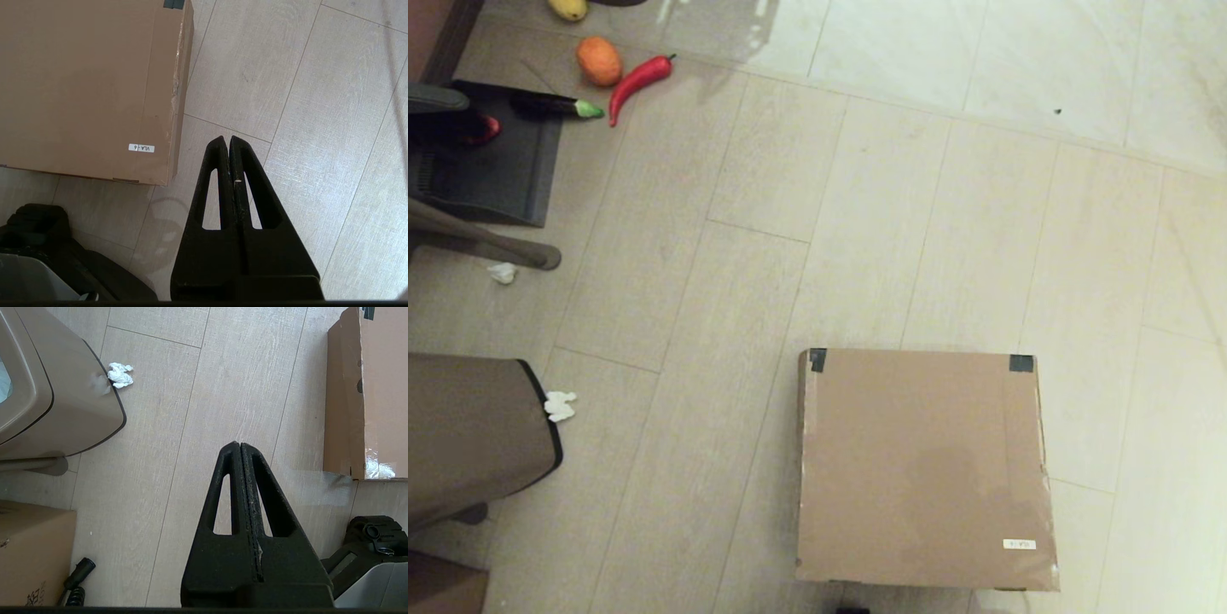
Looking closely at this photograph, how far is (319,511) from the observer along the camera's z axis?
0.649m

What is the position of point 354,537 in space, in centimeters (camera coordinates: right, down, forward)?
(32.2, 16.4, 56.4)

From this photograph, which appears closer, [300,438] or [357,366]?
[357,366]

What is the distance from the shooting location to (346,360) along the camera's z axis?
53.9 cm

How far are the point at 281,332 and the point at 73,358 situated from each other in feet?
1.503

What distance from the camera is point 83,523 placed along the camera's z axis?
2.241 feet

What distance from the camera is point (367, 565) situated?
40.1 cm

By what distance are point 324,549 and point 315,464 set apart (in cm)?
20.7

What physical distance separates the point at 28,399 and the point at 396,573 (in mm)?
557

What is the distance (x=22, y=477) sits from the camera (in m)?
0.693

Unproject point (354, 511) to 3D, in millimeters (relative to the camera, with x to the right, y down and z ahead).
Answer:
(366, 123, 646)

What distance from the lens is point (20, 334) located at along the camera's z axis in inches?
13.14

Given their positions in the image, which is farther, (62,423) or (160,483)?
(160,483)

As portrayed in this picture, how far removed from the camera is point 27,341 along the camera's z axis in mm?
341

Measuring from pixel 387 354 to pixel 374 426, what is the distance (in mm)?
136

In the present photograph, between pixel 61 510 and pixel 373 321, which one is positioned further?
pixel 61 510

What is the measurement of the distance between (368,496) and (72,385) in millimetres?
670

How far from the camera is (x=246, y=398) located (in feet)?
2.146

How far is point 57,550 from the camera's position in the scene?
614mm

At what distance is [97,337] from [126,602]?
64.5 centimetres

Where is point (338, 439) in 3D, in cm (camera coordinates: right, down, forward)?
(28.6, -4.3, 56.9)
